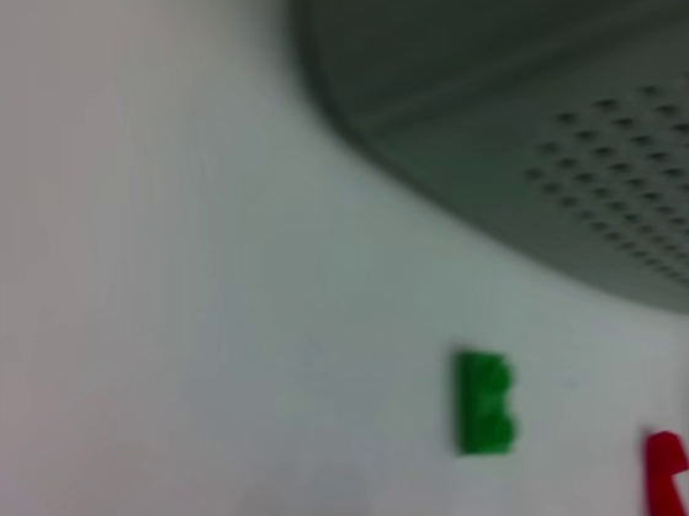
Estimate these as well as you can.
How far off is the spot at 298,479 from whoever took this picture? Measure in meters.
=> ~0.183 meters
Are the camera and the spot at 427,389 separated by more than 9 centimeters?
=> yes
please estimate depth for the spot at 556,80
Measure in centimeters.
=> ~17.1 centimeters
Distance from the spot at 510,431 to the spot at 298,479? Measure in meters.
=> ~0.082 meters
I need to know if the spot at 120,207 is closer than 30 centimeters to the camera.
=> yes
